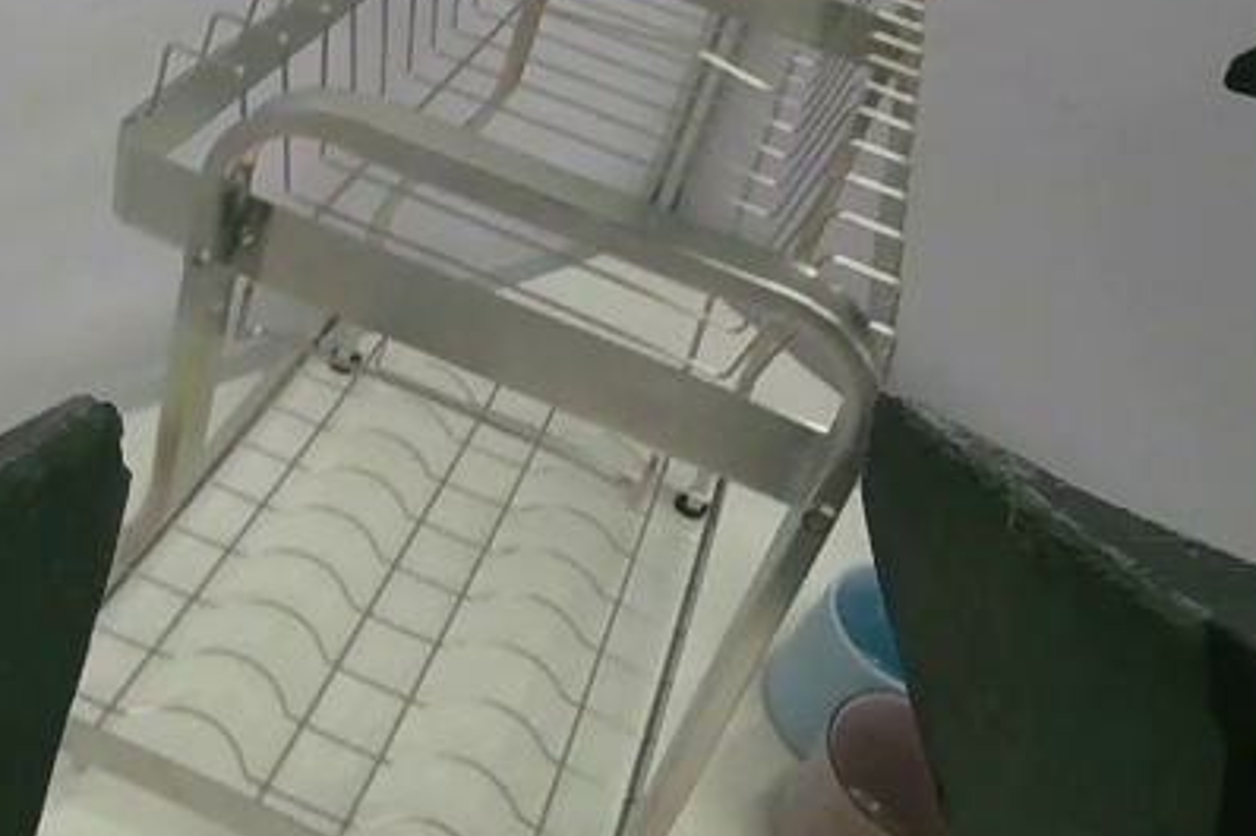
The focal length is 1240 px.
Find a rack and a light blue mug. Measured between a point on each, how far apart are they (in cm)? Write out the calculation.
Rack: pixel (408, 594), depth: about 67.3 cm
Light blue mug: pixel (834, 657), depth: about 67.7 cm
Offset across the image: about 23.6 cm
Depth offset = 67.7 - 67.3 = 0.4 cm
Distance = sqrt(offset across the image^2 + depth offset^2) = sqrt(23.6^2 + 0.4^2) = 23.6 cm
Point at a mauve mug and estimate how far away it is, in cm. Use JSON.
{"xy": [856, 809], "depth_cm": 58.0}
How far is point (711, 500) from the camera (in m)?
0.849
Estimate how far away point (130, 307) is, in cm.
78.2
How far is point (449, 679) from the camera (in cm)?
64.1
